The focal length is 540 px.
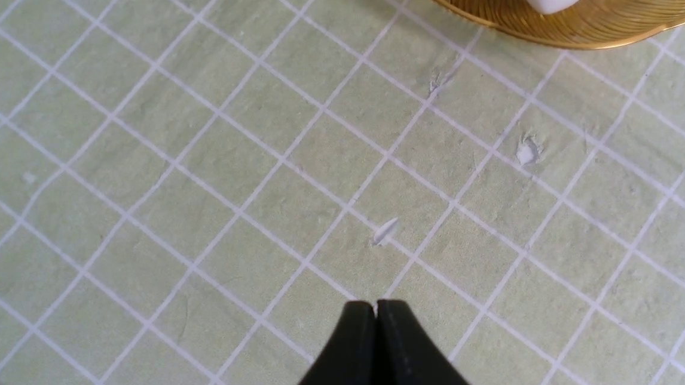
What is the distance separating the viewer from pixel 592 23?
330 millimetres

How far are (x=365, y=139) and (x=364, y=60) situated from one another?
1.98 inches

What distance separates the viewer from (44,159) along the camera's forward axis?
12.72 inches

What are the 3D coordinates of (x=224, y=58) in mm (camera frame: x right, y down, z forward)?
(-72, -82, 335)

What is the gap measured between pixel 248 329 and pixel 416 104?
16.4 cm

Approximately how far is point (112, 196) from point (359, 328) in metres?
0.259

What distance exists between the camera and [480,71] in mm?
332

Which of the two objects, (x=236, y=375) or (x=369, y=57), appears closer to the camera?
(x=236, y=375)

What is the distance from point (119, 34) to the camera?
1.114 ft

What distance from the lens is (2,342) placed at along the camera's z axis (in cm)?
30.2

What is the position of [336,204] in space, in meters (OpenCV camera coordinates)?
(-0.004, 0.007, 0.316)

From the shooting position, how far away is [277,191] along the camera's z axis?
1.043ft

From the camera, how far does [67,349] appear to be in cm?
30.1

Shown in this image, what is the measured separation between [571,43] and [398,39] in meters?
0.101

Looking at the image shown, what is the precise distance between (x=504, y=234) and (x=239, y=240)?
0.153 m

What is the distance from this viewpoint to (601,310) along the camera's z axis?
0.301 meters

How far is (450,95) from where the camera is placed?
329 millimetres

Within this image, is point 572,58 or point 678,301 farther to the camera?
point 572,58

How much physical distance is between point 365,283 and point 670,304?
0.565ft

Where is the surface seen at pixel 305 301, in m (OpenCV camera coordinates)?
(-0.021, 0.062, 0.304)
